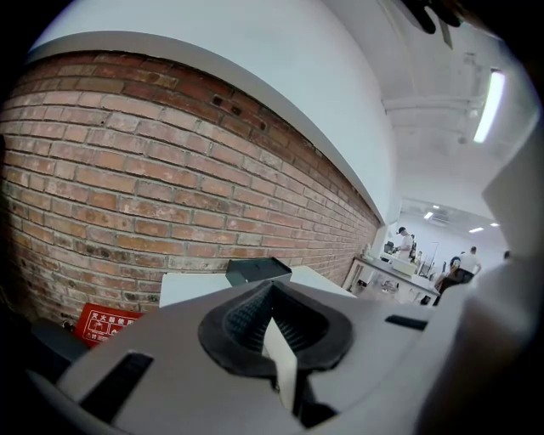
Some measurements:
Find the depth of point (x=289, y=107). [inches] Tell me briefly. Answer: Point (x=289, y=107) lies at roughly 14.6 inches from the camera.
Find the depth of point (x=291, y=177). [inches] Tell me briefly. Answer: Point (x=291, y=177) lies at roughly 23.7 inches from the camera.
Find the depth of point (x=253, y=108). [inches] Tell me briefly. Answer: Point (x=253, y=108) lies at roughly 16.1 inches from the camera.
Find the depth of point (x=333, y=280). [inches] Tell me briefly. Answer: Point (x=333, y=280) lies at roughly 52.0 inches from the camera.
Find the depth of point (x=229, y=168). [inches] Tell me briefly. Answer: Point (x=229, y=168) lies at roughly 16.8 inches from the camera.
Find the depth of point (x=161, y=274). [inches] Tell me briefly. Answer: Point (x=161, y=274) lies at roughly 14.1 inches from the camera.
